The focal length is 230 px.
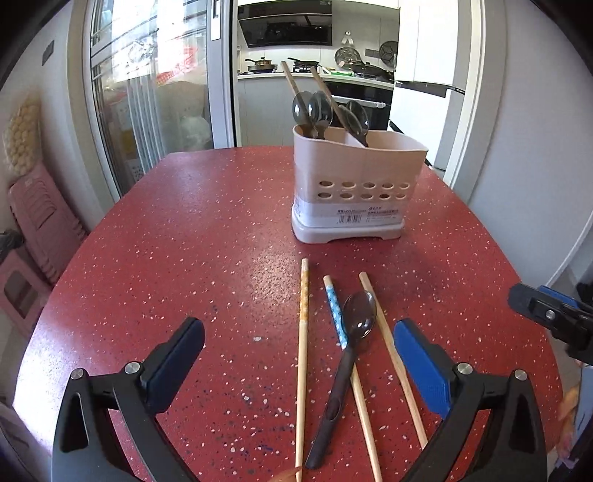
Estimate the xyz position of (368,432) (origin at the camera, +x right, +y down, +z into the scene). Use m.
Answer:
(0.053, 0.137, 0.129)

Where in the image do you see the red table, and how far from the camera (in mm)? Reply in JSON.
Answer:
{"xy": [208, 230], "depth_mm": 300}

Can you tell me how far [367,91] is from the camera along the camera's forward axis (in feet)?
4.769

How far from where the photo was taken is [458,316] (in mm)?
206

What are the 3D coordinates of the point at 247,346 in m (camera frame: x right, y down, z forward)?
(-0.045, 0.083, 0.186)

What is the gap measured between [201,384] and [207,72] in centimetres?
67.8

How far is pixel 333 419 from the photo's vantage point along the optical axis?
5.41 inches

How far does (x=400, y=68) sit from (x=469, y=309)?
1.340 m

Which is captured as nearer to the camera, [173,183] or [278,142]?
[173,183]

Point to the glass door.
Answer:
[148,93]

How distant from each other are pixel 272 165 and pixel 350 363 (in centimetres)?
41.6

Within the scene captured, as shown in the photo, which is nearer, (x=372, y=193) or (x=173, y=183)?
(x=372, y=193)

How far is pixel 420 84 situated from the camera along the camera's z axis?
634 millimetres

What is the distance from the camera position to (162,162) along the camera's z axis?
20.17 inches

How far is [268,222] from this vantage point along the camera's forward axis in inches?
12.38

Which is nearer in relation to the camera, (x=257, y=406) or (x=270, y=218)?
(x=257, y=406)

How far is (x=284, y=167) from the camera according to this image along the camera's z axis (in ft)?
1.490

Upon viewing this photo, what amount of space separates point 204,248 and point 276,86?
187.0 cm

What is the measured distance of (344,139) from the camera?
0.251 meters
